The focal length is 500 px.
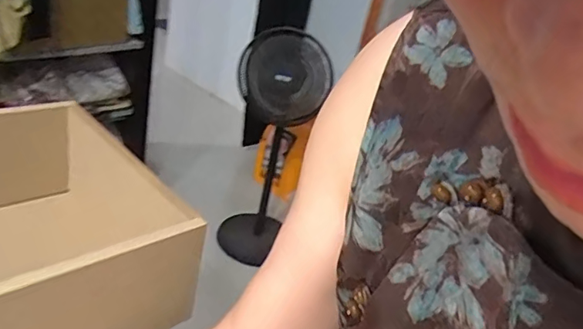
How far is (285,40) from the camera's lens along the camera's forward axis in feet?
5.56

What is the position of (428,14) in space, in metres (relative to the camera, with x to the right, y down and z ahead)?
(0.072, -0.079, 0.263)

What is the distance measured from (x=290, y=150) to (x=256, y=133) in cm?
24.5

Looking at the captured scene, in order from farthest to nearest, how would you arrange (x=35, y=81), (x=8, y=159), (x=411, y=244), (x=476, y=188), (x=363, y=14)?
(x=363, y=14) > (x=35, y=81) > (x=8, y=159) > (x=411, y=244) > (x=476, y=188)

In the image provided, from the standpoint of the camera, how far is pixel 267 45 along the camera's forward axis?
5.551 ft

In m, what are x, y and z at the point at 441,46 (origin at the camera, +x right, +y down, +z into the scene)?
(0.076, -0.060, 0.252)

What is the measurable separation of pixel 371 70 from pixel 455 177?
0.353ft

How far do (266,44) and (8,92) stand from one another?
80.9cm

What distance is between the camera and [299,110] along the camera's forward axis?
1780 mm

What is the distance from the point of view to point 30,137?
1.909ft

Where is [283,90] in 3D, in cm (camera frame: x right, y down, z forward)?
(-2.8, -25.9, 174.5)

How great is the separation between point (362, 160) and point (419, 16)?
0.08m

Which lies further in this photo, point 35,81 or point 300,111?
point 300,111

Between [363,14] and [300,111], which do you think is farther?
[363,14]

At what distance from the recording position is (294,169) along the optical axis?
2330 millimetres

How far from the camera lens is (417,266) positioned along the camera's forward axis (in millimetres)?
245

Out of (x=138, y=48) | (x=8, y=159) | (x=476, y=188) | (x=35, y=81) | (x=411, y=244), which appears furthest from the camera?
(x=138, y=48)

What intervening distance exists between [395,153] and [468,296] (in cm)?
8.0

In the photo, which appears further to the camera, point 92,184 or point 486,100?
point 92,184

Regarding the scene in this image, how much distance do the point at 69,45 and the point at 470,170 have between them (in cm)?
150.6

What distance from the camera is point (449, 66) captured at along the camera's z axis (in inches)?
9.81

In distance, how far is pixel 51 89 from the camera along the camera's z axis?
1.50 m

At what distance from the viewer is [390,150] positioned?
10.41 inches
